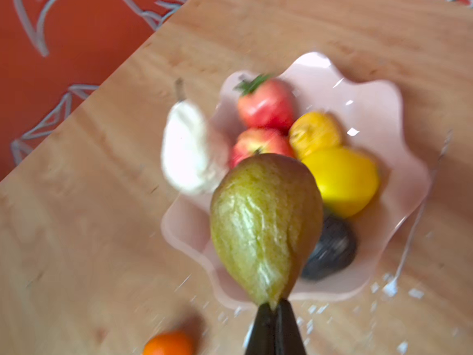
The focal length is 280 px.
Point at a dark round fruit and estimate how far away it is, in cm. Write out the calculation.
Location: (334, 254)
Endpoints: (323, 278), (346, 221)
Apparent size = sqrt((346 - 323)^2 + (278 - 221)^2) = 61 px
Physical size ≈ 4.3 cm
Distance from the camera = focal length * physical size / apparent size = 280 * 4.3 / 61 = 19.7 cm
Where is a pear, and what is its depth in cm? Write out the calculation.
Location: (265, 206)
Endpoints: (233, 277), (296, 160)
Apparent size = sqrt((296 - 233)^2 + (277 - 160)^2) = 133 px
Physical size ≈ 4.7 cm
Distance from the camera = focal length * physical size / apparent size = 280 * 4.7 / 133 = 9.9 cm
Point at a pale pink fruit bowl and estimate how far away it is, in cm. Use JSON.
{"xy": [363, 106], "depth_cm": 29.8}
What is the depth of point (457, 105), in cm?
31.9
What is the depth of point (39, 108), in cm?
51.2
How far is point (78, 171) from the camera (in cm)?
43.3
